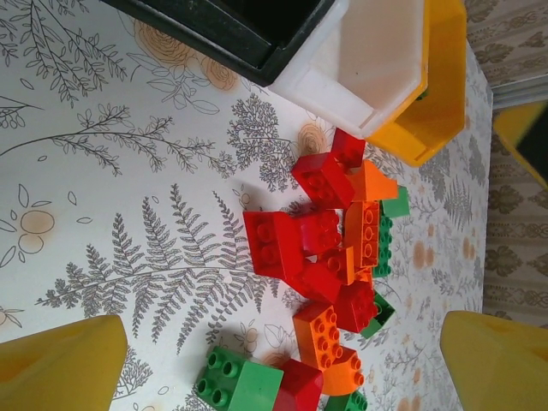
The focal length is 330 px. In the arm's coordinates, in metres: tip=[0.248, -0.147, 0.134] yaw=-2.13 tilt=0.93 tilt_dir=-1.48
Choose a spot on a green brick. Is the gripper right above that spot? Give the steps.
Green brick: pixel (233, 383)
Where the gripper would land: (117, 281)
Error right in the picture: about 0.056 m
Error up in the picture: about -0.064 m
Picture right, in the arm's axes = (cos(yaw), sin(yaw)) = (cos(-2.13), sin(-2.13)) = (-0.531, -0.848)
Picture up, in the arm's axes = (-sin(yaw), cos(yaw)) = (0.848, -0.531)
Move = error right * picture right + error up * picture up = 0.056 * (-0.531, -0.848) + (-0.064) * (0.848, -0.531) = (-0.084, -0.014) m
New position = tip + move = (0.248, -0.147) + (-0.084, -0.014) = (0.164, -0.161) m
Distance to move = sqrt((-0.084)^2 + (-0.014)^2) = 0.085 m
Lined up (within 0.02 m)? 0.085 >= 0.02, so no
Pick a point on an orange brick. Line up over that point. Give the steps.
Orange brick: pixel (314, 323)
Where the gripper would land: (117, 281)
Error right in the picture: about 0.145 m
Error up in the picture: about -0.050 m
Picture right, in the arm's axes = (cos(yaw), sin(yaw)) = (cos(-2.13), sin(-2.13)) = (-0.531, -0.848)
Picture up, in the arm's axes = (-sin(yaw), cos(yaw)) = (0.848, -0.531)
Move = error right * picture right + error up * picture up = 0.145 * (-0.531, -0.848) + (-0.050) * (0.848, -0.531) = (-0.119, -0.096) m
New position = tip + move = (0.248, -0.147) + (-0.119, -0.096) = (0.129, -0.243) m
Distance to move = sqrt((-0.119)^2 + (-0.096)^2) = 0.153 m
Lined up before the move (within 0.02 m)? 0.153 >= 0.02, so no
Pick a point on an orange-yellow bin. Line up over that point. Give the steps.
Orange-yellow bin: pixel (432, 120)
Where the gripper would land: (117, 281)
Error right in the picture: about 0.322 m
Error up in the picture: about 0.144 m
Picture right, in the arm's axes = (cos(yaw), sin(yaw)) = (cos(-2.13), sin(-2.13)) = (-0.531, -0.848)
Picture up, in the arm's axes = (-sin(yaw), cos(yaw)) = (0.848, -0.531)
Move = error right * picture right + error up * picture up = 0.322 * (-0.531, -0.848) + 0.144 * (0.848, -0.531) = (-0.049, -0.350) m
New position = tip + move = (0.248, -0.147) + (-0.049, -0.350) = (0.199, -0.497) m
Distance to move = sqrt((-0.049)^2 + (-0.350)^2) = 0.353 m
Lined up before the move (within 0.02 m)? 0.353 >= 0.02, so no
